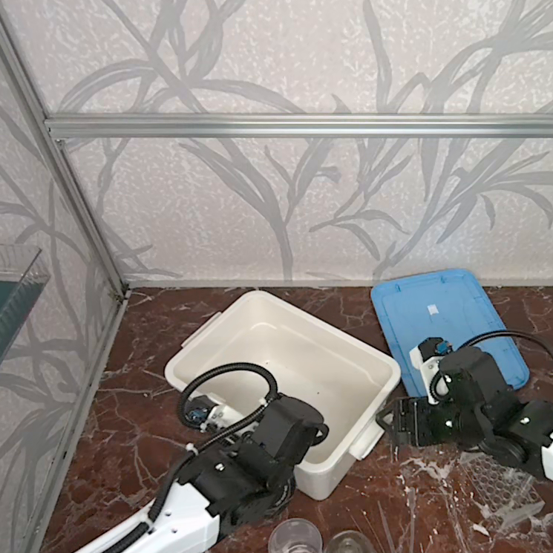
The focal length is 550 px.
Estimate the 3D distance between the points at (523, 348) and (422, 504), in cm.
41.1
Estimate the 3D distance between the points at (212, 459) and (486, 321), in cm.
74.4
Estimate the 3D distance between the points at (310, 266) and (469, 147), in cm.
43.2
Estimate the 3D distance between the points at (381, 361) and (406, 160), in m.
0.412
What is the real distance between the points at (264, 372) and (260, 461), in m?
0.103
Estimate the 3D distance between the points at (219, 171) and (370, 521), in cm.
70.5
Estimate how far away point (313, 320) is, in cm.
94.7
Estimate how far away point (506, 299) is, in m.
1.215
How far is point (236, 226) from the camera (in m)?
1.162
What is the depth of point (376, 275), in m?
1.272
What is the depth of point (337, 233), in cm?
117.9
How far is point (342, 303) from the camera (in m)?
1.208
